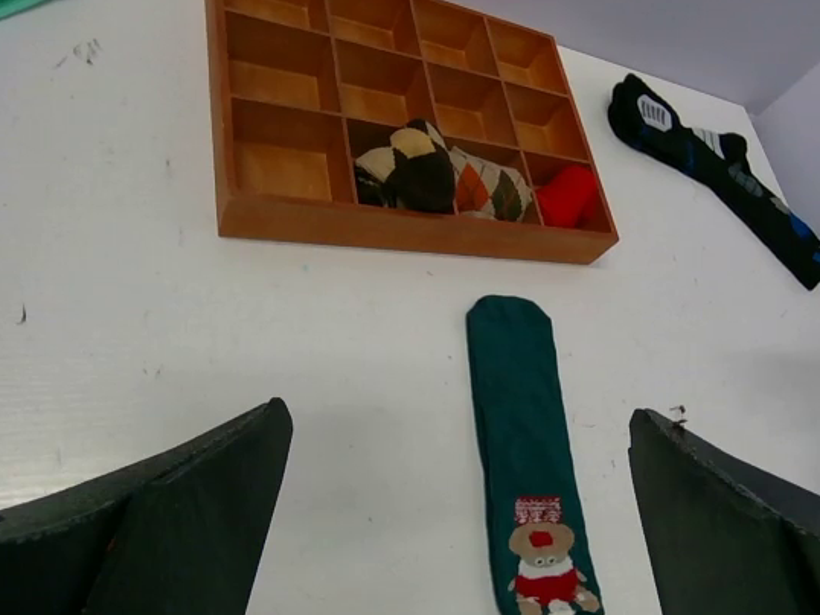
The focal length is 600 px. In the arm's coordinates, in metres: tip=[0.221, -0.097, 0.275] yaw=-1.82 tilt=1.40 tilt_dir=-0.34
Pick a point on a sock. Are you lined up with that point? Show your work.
Sock: pixel (546, 586)
Spot straight below the gripper: (260, 557)
Offset right in the image ≈ 0.197 m
Offset up in the image ≈ -0.005 m
Image right, in the arm's axes = (cos(yaw), sin(yaw)) = (cos(-1.82), sin(-1.82)) = (-0.247, -0.969)
Image up, in the arm's axes = (-sin(yaw), cos(yaw)) = (0.969, -0.247)
Move = offset right * image right + offset up * image up = 0.197 * (-0.247, -0.969) + (-0.005) * (0.969, -0.247) = (-0.054, -0.190) m
Goal = tip + move = (0.221, -0.097) + (-0.054, -0.190) = (0.167, -0.287) m
Distance to move = sqrt((-0.054)^2 + (-0.190)^2) = 0.198 m
Lined up (within 0.02 m)? 0.198 >= 0.02, so no
